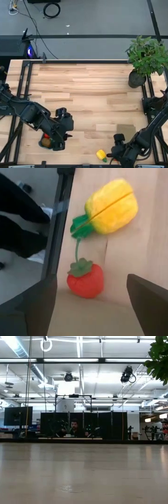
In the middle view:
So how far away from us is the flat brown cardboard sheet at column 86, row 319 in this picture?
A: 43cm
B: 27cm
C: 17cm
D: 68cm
C
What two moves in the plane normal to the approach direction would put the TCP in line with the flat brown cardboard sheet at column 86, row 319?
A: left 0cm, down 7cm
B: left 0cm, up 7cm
A
